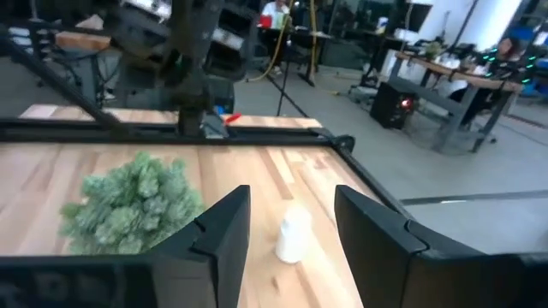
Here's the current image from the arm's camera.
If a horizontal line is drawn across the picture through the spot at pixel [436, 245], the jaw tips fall above it.
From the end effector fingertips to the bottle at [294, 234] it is 0.283 m.
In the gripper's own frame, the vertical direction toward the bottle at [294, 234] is down.
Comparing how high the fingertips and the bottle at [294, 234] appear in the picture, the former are higher.
